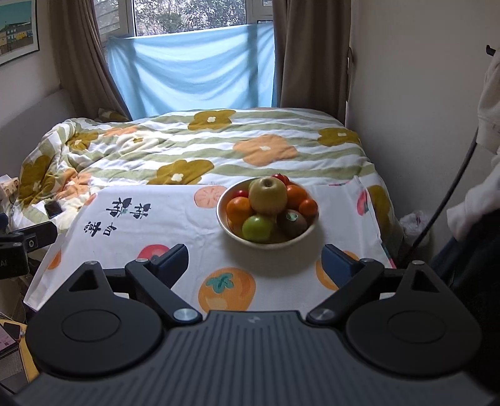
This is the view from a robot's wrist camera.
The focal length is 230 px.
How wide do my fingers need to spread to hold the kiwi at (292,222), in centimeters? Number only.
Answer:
4.7
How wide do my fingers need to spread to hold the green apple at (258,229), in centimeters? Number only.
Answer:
5.3
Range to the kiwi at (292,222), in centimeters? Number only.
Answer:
41.3
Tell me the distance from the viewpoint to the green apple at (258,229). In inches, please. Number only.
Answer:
15.5
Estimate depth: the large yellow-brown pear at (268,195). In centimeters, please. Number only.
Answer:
40.5
